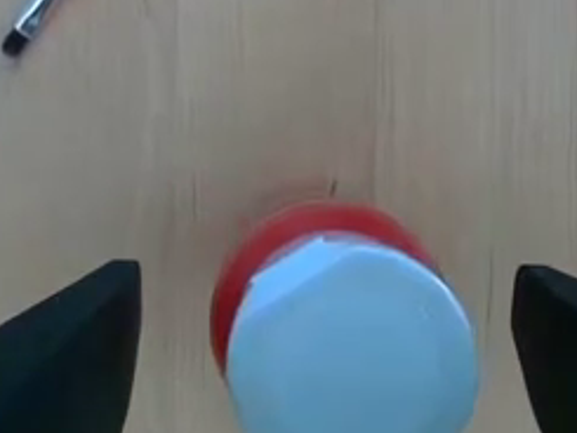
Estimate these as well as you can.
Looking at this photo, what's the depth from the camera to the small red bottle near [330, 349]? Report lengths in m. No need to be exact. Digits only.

0.08

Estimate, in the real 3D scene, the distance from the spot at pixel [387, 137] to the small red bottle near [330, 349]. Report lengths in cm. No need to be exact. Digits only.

10

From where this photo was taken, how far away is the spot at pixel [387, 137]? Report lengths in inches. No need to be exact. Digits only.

7

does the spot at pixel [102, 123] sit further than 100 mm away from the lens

yes

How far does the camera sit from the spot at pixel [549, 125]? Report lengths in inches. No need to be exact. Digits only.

7

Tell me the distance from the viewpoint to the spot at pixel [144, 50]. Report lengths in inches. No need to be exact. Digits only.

7

